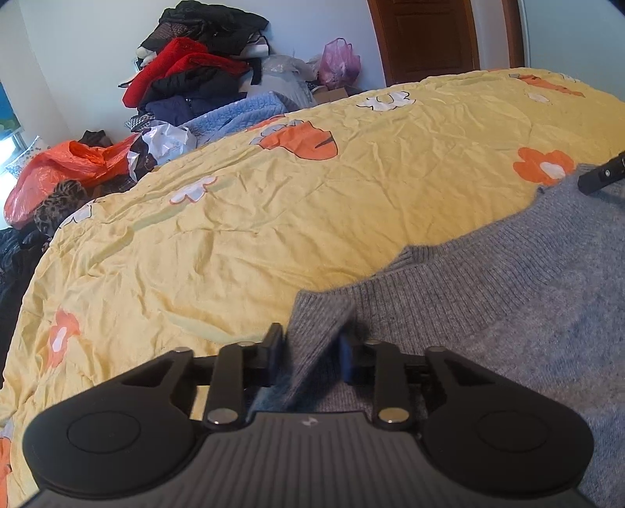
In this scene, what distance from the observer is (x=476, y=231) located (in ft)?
0.618

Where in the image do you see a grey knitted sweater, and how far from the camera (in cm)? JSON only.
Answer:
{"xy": [488, 312], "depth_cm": 13.6}

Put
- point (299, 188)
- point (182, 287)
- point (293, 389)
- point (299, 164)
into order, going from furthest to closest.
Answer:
1. point (299, 164)
2. point (299, 188)
3. point (182, 287)
4. point (293, 389)

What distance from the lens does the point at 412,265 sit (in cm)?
17.8

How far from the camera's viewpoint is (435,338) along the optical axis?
0.135 meters

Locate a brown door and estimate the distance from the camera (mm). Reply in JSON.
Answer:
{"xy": [425, 35], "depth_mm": 1646}

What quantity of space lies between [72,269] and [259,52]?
163.9 centimetres

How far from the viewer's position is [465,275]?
0.160 m

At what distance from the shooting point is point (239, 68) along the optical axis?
136.7cm

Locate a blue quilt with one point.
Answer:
(238, 113)

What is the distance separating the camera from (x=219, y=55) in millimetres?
1274

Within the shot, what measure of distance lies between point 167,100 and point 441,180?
145.1 centimetres

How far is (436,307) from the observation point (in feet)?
0.490

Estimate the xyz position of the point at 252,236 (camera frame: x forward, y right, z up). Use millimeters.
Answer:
(259, -51, 20)

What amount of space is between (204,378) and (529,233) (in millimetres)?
214

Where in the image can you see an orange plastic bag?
(58,172)

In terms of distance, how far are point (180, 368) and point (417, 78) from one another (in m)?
2.517

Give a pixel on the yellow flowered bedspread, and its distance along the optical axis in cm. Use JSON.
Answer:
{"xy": [273, 218], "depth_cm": 27.3}

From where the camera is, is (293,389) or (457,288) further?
(457,288)

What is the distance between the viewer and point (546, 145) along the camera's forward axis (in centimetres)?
24.9

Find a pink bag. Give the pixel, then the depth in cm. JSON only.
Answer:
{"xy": [337, 63], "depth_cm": 156.8}

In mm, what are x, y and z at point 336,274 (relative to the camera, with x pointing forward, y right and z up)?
(204, 20, -11)

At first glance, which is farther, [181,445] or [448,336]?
[448,336]
